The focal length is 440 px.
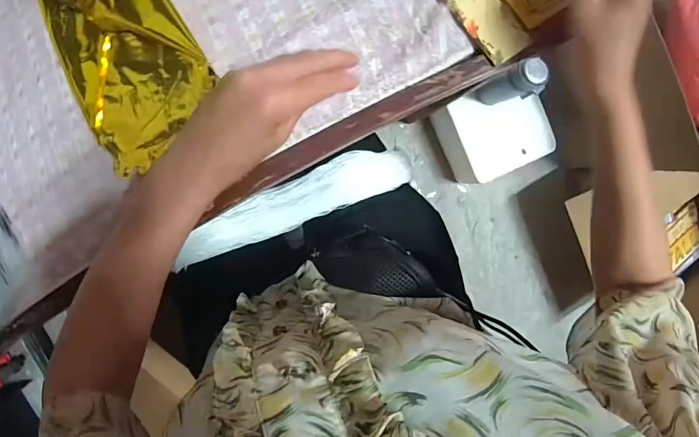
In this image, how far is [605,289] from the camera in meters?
0.352

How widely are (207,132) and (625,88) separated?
0.329 m

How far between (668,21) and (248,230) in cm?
96.3

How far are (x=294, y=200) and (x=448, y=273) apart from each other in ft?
0.733

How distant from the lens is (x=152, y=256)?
11.57 inches

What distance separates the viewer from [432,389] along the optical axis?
0.221 metres

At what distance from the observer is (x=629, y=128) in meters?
0.305

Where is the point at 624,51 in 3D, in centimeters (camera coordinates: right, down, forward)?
(22.1, -13.7, 28.1)

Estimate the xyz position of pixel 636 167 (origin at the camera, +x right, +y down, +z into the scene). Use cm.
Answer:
(24.5, -4.4, 31.2)

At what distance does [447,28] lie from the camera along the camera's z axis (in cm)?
37.5

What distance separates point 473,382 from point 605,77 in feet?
0.843

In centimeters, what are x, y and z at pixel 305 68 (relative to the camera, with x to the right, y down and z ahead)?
(-3.3, -11.1, 30.8)

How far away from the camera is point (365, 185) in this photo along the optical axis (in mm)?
560

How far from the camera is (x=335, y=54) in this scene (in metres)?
0.318

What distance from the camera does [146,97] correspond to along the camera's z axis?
0.371 meters

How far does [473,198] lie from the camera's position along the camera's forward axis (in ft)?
3.662
